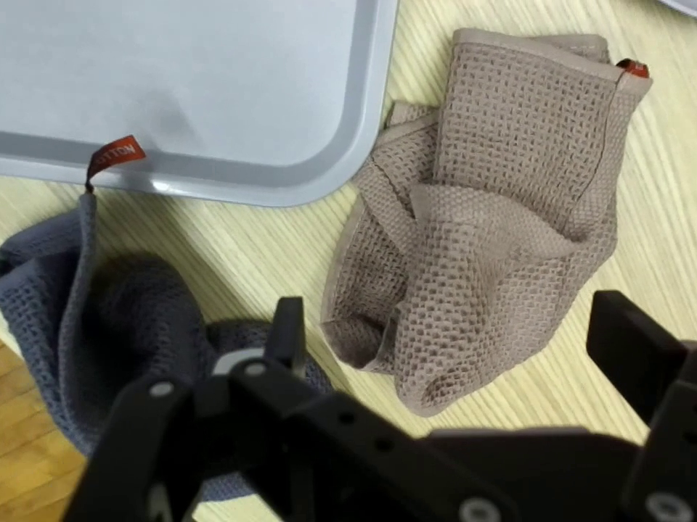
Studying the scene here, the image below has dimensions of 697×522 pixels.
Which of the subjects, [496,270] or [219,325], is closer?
[496,270]

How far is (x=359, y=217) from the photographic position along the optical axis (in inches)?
12.16

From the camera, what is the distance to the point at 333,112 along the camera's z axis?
288 mm

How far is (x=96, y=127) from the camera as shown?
0.948ft

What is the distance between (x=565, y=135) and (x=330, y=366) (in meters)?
0.20

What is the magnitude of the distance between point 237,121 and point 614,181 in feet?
0.67

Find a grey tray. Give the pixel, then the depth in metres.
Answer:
(168,87), 0.282 metres

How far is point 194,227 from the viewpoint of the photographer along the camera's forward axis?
31.5 cm

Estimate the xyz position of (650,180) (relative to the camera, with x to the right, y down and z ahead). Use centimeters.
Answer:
(17.7, -4.8, 31.1)

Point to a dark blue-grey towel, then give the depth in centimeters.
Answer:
[162,311], 28.9 centimeters

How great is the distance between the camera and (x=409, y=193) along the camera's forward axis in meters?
0.29

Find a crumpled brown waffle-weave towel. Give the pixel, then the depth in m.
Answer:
(525,124), 0.260 m

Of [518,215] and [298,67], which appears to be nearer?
[518,215]

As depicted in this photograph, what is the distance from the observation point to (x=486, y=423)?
1.236ft

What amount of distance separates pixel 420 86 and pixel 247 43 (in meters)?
0.10

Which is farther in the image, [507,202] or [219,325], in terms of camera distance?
[219,325]

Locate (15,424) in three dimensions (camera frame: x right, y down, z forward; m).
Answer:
(-0.780, 0.383, 1.245)

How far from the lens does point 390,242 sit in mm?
316

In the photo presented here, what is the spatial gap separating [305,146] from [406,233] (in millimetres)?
75

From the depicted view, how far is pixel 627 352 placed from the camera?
13.7cm
